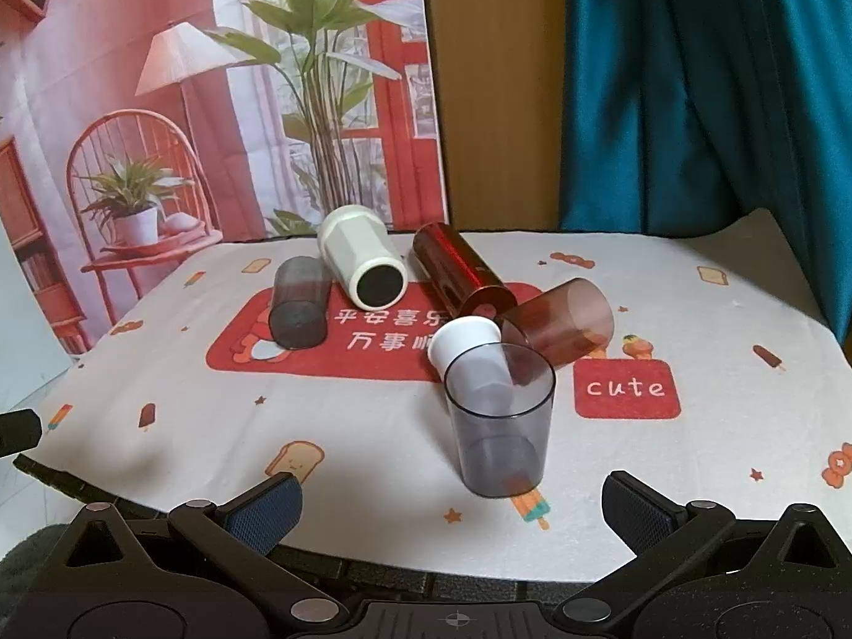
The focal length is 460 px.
From this photo, how wide is the white cup seen at (358,252)?
0.072 m
Tell me the distance from the viewpoint to the white cup seen at (358,252).
The camera is 0.475 m from the white cup seen at (358,252).
